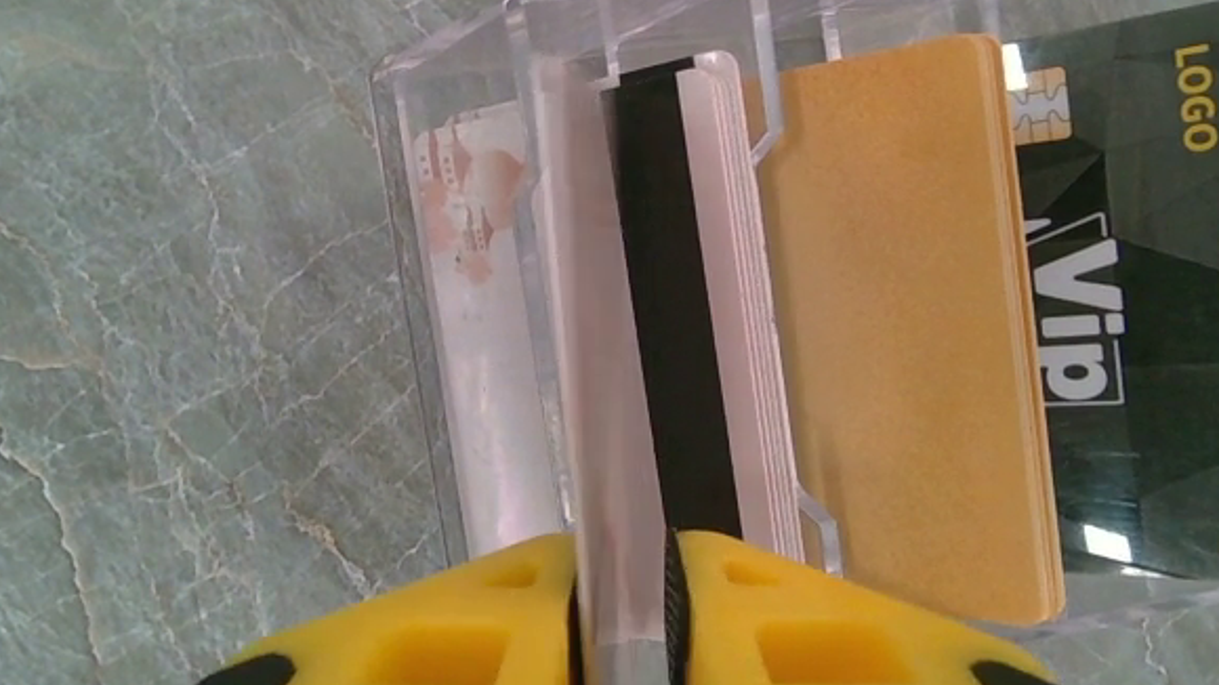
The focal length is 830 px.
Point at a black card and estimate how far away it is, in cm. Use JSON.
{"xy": [1165, 307], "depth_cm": 12.3}
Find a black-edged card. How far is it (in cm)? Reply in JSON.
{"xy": [671, 307], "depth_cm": 11.3}
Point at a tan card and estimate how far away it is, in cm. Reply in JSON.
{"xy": [902, 330], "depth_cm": 11.7}
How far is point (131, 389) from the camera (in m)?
0.137
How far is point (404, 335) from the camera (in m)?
0.149
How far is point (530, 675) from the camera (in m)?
0.062
